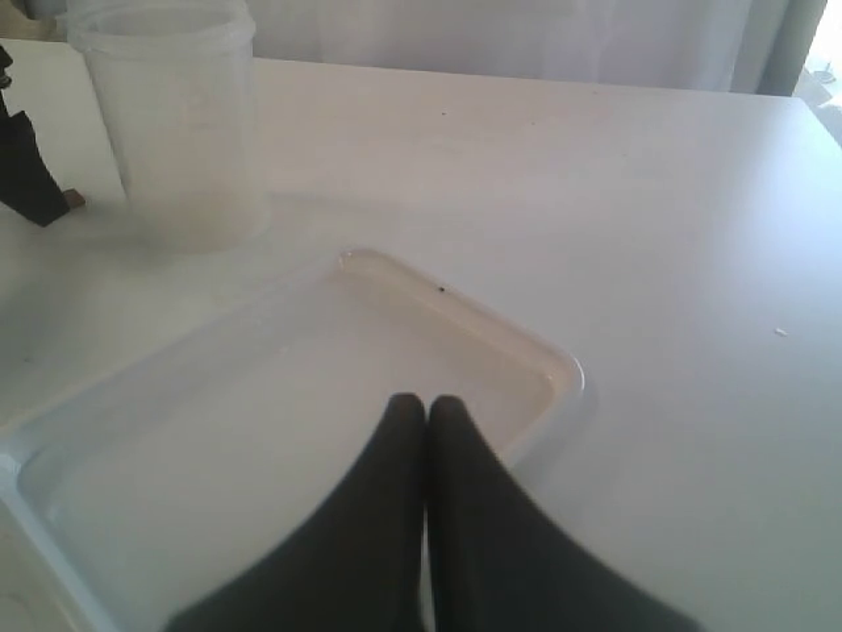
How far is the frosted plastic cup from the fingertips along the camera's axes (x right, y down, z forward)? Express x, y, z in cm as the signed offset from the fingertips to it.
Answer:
[-11.8, -14.0, 18.3]
